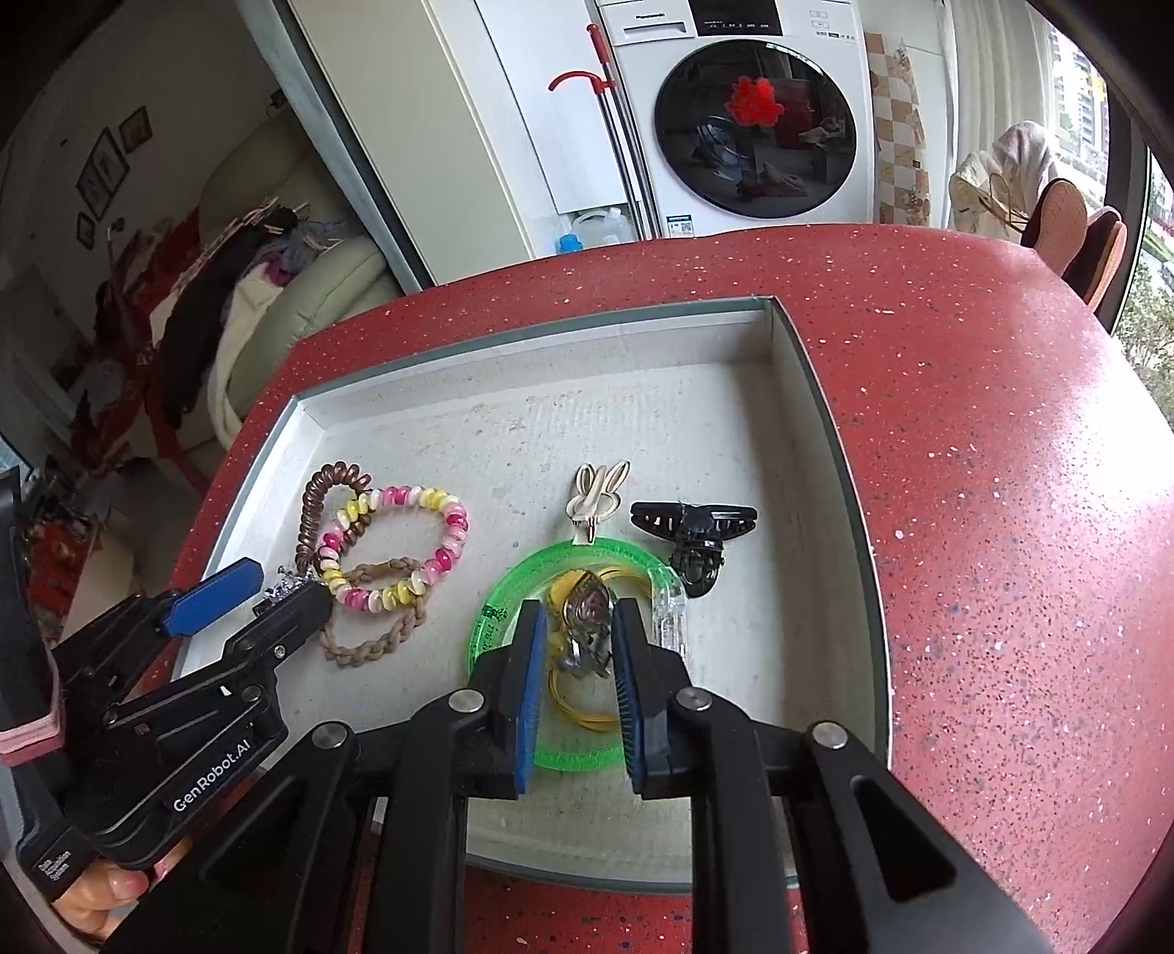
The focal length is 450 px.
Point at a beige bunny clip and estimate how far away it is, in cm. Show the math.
Location: (594, 492)
Edge pixels: (572, 495), (618, 508)
Apparent size = √((618 - 572)² + (508 - 495)²) = 48 px
Actual size ≈ 1.8 cm
Distance from the camera = focal length × actual size / apparent size = 450 × 1.8 / 48 = 16.9 cm
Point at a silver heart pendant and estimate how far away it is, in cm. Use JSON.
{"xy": [583, 624], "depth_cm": 13.6}
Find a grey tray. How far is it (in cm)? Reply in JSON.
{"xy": [829, 412], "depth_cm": 13.1}
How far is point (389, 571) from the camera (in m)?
0.18
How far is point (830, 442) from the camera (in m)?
0.13
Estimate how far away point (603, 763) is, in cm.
11.2
